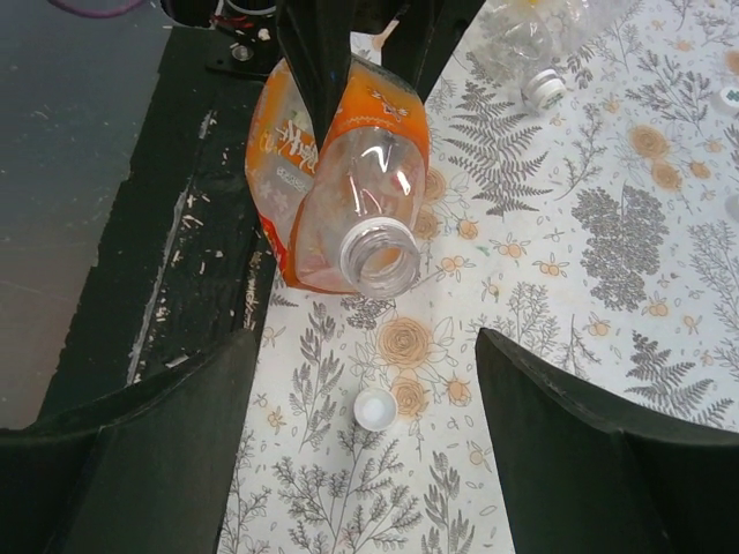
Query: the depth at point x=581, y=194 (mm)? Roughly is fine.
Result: 418 mm.
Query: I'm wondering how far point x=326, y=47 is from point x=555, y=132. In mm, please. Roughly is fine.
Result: 322 mm.
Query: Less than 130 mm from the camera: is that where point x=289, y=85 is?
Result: Nope.
